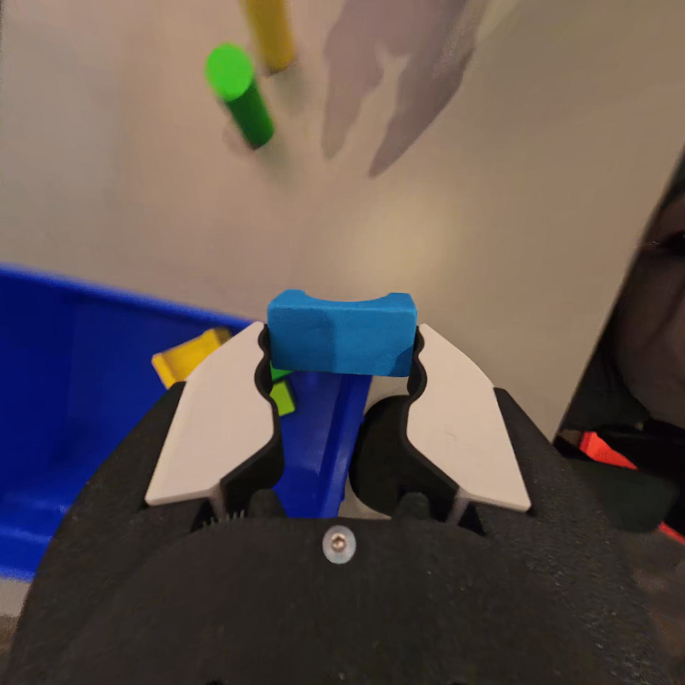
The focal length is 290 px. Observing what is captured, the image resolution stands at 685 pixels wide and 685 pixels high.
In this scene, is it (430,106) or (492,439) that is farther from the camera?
(430,106)

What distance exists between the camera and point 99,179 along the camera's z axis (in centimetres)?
25.4

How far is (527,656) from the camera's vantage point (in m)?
0.038

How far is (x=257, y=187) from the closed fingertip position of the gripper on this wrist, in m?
0.186

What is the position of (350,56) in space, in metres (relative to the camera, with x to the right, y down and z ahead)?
(0.007, -0.236, 0.237)

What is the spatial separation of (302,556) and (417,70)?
33.1 cm

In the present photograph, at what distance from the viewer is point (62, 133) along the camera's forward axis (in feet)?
0.813

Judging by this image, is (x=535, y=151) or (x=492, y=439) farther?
(x=535, y=151)

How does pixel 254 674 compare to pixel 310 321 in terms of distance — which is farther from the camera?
pixel 310 321

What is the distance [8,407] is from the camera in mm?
234

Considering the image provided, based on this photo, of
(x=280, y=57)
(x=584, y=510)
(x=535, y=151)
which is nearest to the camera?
(x=584, y=510)

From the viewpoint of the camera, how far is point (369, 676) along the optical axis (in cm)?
3.7

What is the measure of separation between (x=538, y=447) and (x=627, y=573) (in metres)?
0.025

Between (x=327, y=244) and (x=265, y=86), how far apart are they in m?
0.137

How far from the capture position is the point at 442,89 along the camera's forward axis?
241 mm

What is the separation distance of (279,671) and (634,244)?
37.7 centimetres

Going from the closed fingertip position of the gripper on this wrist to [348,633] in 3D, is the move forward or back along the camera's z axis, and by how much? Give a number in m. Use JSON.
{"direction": "back", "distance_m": 0.104}

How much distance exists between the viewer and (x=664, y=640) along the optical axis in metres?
1.267

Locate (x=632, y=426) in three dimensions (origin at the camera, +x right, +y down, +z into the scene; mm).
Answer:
(559, 161, 553)

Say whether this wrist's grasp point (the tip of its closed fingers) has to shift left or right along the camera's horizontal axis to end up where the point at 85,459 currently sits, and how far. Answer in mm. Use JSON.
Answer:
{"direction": "left", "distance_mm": 264}

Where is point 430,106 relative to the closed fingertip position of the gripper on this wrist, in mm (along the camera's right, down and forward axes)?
(76, -192, 99)

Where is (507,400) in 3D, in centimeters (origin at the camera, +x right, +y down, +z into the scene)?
(4.9, 1.7, 8.6)

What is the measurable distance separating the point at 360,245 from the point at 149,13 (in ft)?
0.819

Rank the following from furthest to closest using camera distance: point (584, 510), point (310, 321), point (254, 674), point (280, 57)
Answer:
point (280, 57)
point (310, 321)
point (584, 510)
point (254, 674)

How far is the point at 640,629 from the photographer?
0.044 metres

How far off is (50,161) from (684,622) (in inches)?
95.58

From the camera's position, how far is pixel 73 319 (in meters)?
0.272
